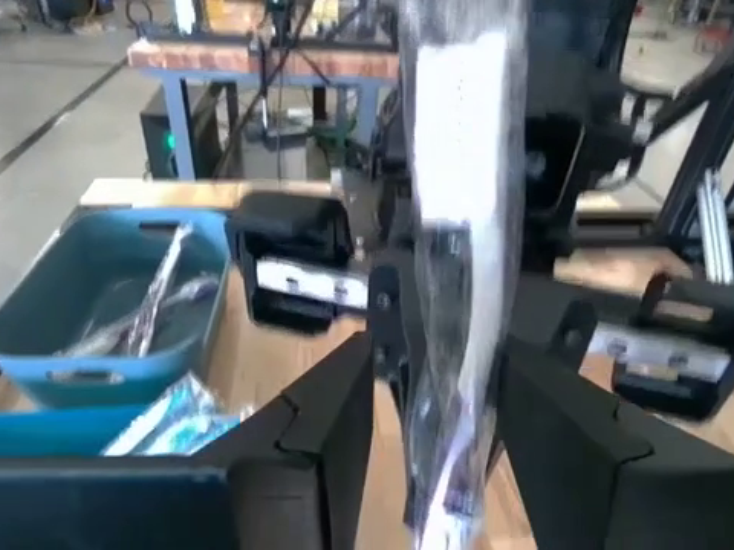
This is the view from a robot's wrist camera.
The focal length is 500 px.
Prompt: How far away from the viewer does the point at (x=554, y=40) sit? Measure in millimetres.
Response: 185 millimetres, roughly.

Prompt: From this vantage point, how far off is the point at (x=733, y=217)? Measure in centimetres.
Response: Depth: 68.8 centimetres.

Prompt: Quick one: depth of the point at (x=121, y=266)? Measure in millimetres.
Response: 507 millimetres.

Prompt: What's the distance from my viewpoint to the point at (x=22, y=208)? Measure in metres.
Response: The camera is 2.436 metres from the point at (x=22, y=208).

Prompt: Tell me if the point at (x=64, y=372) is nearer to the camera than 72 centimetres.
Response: Yes

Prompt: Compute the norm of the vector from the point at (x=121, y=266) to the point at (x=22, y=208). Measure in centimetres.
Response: I get 240.7 centimetres.

